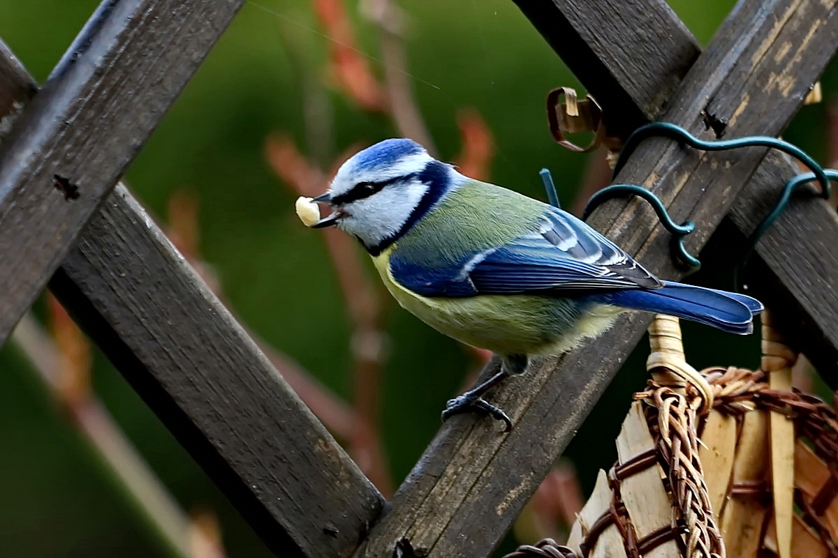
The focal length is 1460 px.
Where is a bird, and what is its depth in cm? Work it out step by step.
Position in the image: (499, 263)
Endpoints: (318, 196), (747, 333)
Size in the image = √((747 - 318)² + (333 - 196)²) = 450 px
Physical size ≈ 11.2 cm
Depth = focal length · physical size / size in the image = 1460 · 11.2 / 450 = 36.3 cm
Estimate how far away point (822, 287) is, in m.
0.358
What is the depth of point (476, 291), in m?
0.360
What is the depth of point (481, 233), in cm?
37.1
